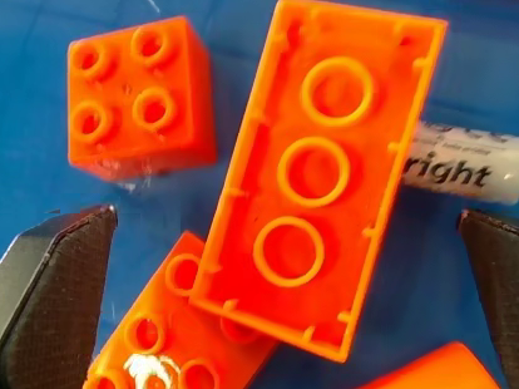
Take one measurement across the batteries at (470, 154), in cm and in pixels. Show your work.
Real size ≈ 1.3 cm
Edges: (463, 195), (475, 130)
Size in the image = √((475 - 463)² + (195 - 130)²) = 66 px
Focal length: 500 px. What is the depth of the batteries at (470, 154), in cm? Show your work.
Distance from the camera = focal length × real size / size in the image = 500 × 1.3 / 66 = 9.8 cm
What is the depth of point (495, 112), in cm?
11.0
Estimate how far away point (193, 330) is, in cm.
10.4
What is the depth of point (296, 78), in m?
0.094
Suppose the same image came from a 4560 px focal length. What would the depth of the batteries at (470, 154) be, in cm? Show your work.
Distance from the camera = focal length × real size / size in the image = 4560 × 1.3 / 66 = 89.8 cm
